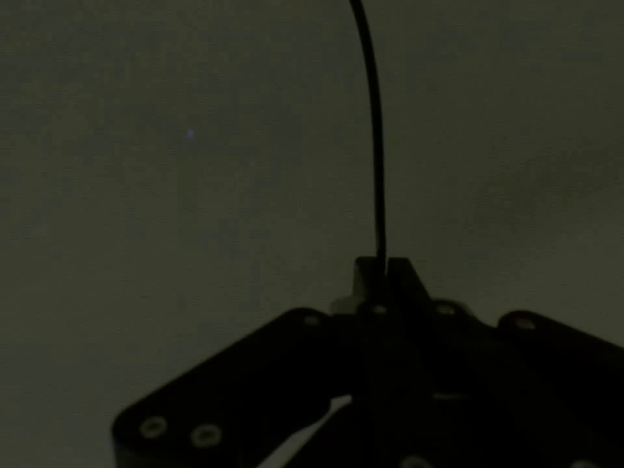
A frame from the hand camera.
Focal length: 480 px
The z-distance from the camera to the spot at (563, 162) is 20.3 cm.
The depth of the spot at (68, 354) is 18.9 cm.
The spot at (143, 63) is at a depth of 17.1 cm.
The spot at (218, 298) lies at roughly 19.3 cm from the camera.
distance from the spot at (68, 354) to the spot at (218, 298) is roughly 6.3 cm
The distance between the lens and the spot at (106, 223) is 18.0 cm.
